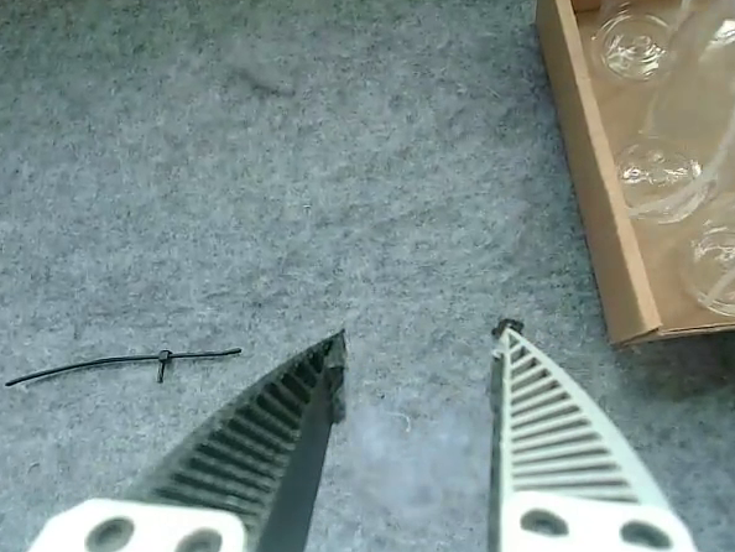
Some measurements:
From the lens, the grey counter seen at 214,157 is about 0.27m away.
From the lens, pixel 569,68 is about 0.21m away.
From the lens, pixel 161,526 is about 0.08m away.
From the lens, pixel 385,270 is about 0.24m away.
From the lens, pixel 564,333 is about 0.23m away.
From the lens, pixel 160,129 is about 0.27m away.
